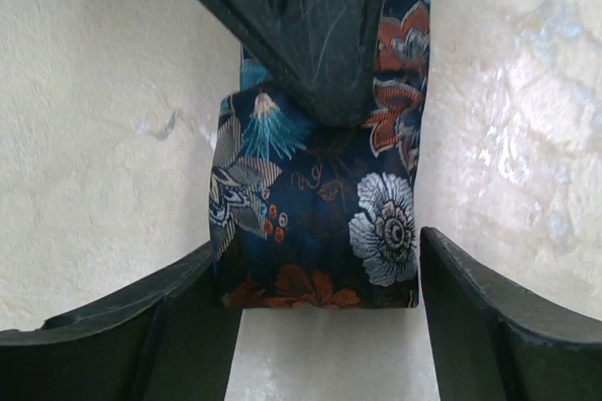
* **the roll at (316, 213) distance from fingertips (centimetres):** 4.2
